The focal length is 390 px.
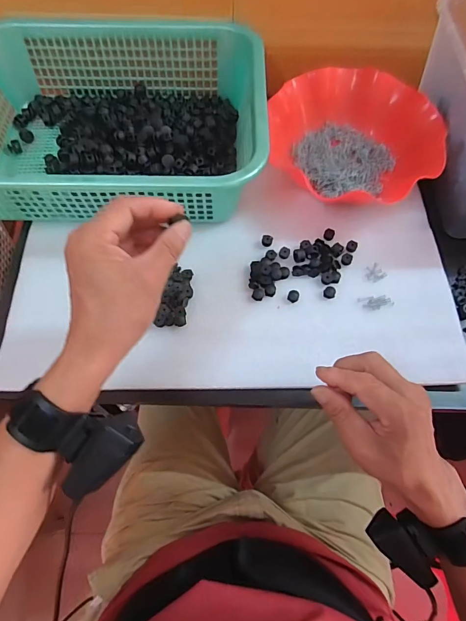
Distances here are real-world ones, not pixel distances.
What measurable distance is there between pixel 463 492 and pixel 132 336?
0.312 metres

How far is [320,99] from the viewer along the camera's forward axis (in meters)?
0.559

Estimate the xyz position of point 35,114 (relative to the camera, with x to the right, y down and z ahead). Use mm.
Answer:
(-289, -285, 576)

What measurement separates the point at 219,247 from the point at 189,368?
158 millimetres

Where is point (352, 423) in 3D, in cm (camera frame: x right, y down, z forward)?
(10.0, 9.5, 31.9)

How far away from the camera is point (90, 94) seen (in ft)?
1.953

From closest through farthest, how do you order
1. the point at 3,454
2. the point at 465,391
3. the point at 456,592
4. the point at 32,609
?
the point at 3,454 < the point at 456,592 < the point at 465,391 < the point at 32,609

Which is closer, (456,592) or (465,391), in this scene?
(456,592)

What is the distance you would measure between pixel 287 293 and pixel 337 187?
170 mm

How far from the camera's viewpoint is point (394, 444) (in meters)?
0.297

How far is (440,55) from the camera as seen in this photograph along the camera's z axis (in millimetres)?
511

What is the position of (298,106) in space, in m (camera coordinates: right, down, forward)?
(0.089, -0.279, 0.546)

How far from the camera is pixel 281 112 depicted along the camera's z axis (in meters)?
0.535

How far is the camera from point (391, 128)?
1.804ft

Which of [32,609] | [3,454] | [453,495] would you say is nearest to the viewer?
[3,454]

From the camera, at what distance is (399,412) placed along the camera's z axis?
0.287 m

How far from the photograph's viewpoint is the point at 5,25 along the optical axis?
530mm

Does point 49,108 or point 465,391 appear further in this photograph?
point 49,108

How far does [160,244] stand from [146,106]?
0.392 meters

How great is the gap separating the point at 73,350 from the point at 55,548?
93.9cm

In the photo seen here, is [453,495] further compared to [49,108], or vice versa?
[49,108]

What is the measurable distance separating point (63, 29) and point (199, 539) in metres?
0.697

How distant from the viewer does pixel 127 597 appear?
42.8 centimetres
